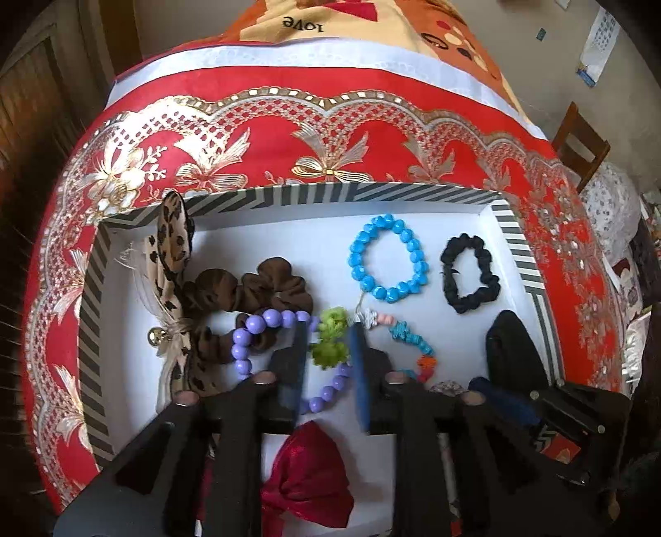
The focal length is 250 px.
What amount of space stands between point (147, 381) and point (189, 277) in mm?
75

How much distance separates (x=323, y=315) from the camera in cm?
14.4

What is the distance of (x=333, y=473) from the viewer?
0.353 feet

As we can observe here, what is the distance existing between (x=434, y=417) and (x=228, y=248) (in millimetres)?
153

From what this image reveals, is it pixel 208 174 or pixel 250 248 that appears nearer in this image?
pixel 250 248

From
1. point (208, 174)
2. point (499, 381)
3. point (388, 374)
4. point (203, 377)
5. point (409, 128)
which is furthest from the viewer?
point (409, 128)

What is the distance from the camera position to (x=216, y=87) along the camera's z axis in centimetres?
18.6

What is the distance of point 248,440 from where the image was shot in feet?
0.170

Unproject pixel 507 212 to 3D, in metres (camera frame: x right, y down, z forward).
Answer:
(0.163, -0.052, 0.184)

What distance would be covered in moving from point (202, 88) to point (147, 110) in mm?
63

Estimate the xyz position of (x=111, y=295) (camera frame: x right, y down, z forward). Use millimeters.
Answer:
(-142, 16, 123)

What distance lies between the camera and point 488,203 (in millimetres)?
203

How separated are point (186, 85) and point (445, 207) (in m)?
0.281

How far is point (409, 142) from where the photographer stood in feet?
0.730

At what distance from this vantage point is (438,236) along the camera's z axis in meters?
0.195

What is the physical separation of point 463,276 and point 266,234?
0.510 ft

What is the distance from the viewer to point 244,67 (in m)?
0.192

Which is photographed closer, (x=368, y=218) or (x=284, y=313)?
(x=284, y=313)

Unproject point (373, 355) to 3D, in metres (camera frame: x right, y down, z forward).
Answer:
(0.018, 0.033, 0.094)

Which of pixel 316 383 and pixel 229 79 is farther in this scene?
pixel 229 79

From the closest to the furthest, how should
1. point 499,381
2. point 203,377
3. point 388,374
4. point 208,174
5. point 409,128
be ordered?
point 388,374, point 203,377, point 499,381, point 208,174, point 409,128

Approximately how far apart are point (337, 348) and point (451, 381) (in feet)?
0.286

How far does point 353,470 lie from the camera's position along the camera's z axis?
12.0 cm
